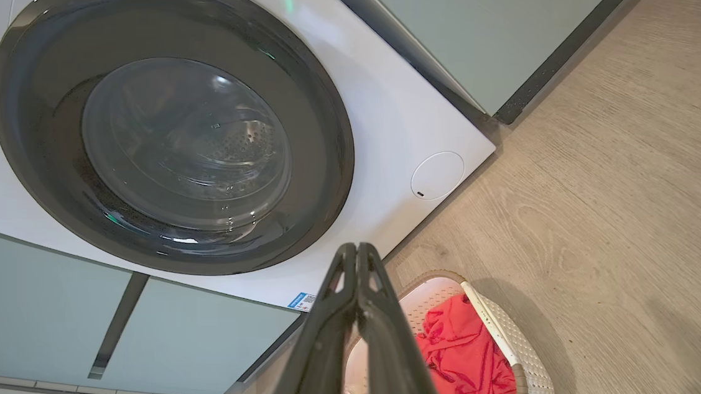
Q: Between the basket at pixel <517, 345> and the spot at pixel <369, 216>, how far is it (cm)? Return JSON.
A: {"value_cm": 35.5}
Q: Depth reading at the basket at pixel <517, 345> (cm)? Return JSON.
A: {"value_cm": 35.1}
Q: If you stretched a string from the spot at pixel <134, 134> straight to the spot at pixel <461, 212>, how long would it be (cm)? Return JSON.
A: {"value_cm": 60.7}
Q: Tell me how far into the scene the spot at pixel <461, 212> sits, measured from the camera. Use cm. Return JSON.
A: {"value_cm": 64.6}
